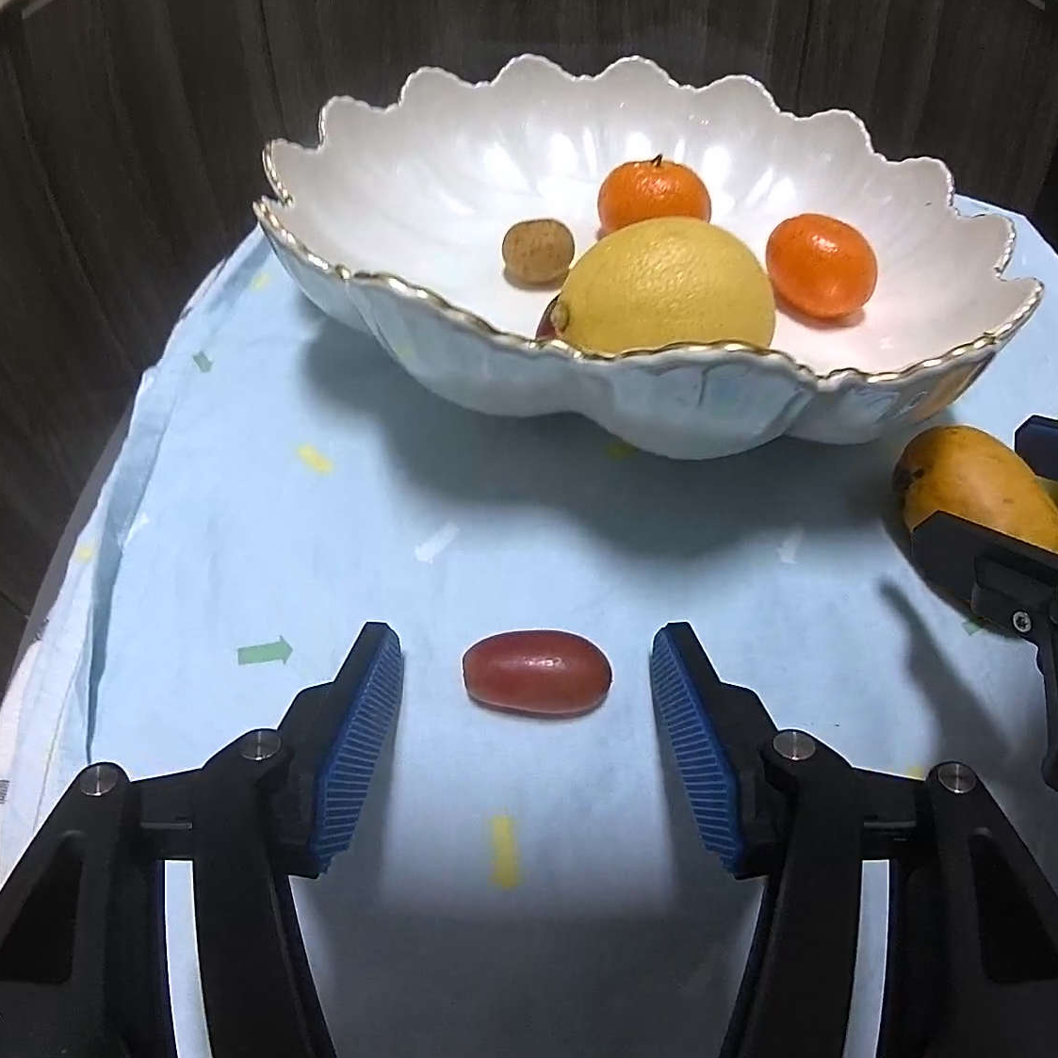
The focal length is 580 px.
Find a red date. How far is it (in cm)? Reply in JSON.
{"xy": [529, 669], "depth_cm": 11.2}
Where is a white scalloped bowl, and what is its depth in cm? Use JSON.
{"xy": [388, 222], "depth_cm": 21.2}
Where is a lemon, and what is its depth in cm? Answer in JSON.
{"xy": [660, 282], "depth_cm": 12.7}
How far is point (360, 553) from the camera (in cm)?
14.3
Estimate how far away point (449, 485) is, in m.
0.157
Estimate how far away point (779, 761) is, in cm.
7.1
